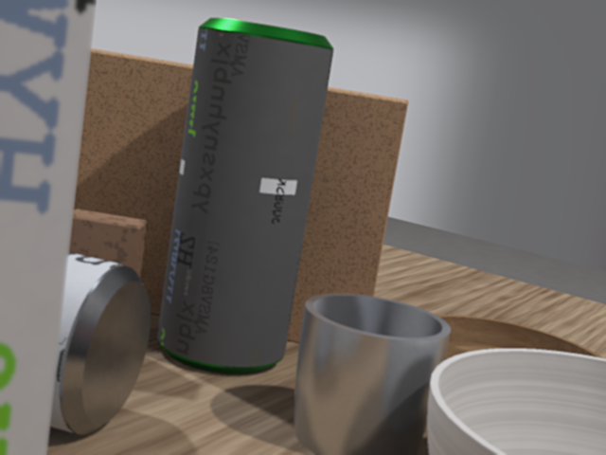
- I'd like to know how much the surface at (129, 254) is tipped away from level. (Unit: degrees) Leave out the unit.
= 90
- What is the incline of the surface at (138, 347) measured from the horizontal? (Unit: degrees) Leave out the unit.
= 90
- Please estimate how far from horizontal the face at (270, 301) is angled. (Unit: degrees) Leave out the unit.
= 90
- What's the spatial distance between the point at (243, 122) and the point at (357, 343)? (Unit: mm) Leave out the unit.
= 96
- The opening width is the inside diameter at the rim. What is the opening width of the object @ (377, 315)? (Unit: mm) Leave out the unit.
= 44
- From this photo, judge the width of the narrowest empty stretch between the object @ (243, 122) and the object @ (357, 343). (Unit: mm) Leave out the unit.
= 32
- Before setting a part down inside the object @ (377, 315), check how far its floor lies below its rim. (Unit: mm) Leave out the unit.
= 41
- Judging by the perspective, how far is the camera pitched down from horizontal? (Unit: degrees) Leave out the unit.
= 10
